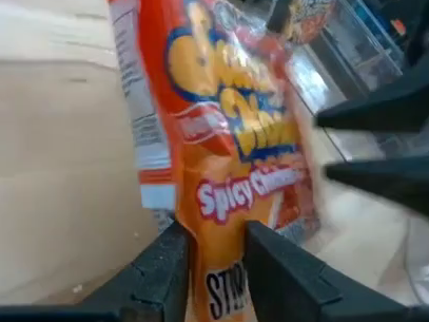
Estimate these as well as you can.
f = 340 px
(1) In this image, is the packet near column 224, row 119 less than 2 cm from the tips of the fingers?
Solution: no
